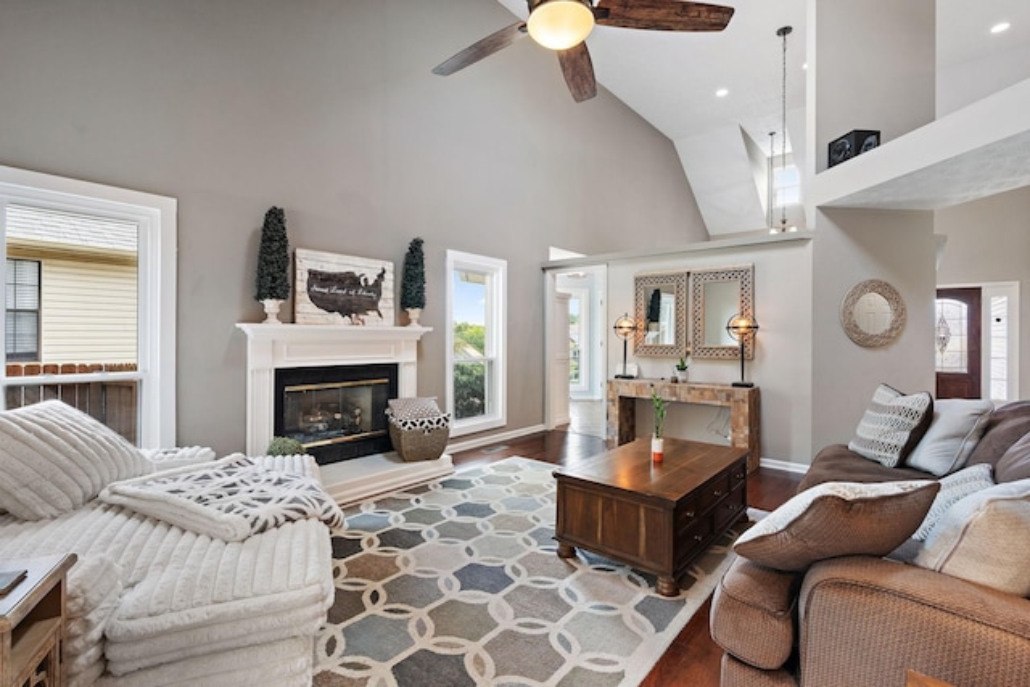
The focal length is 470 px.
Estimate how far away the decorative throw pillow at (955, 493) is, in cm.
179.1
